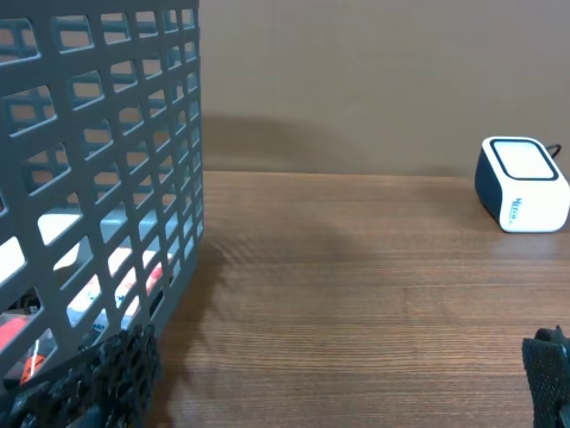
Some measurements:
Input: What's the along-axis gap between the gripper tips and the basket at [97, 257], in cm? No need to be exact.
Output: 10 centimetres.
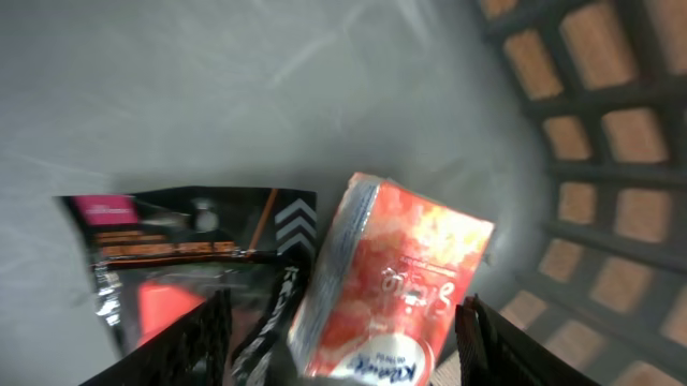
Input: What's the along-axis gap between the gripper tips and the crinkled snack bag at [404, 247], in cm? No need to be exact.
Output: 3 centimetres.
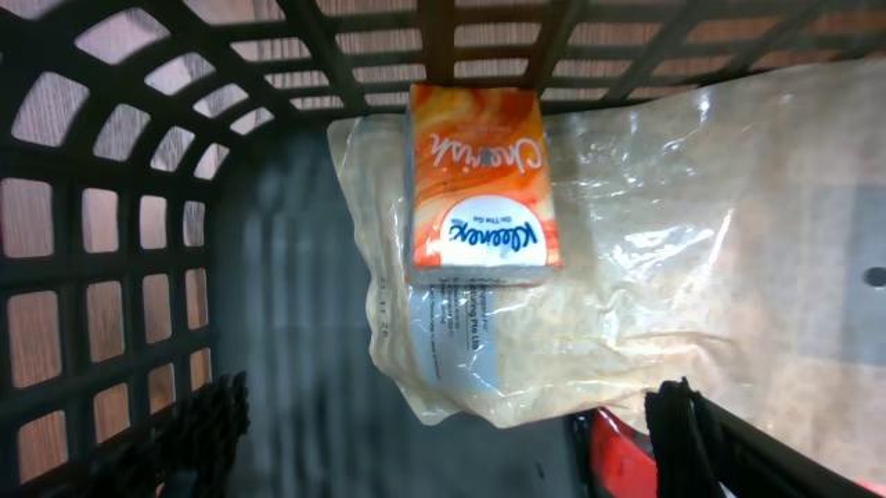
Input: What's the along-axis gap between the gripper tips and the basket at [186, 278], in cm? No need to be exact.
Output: 9 centimetres.
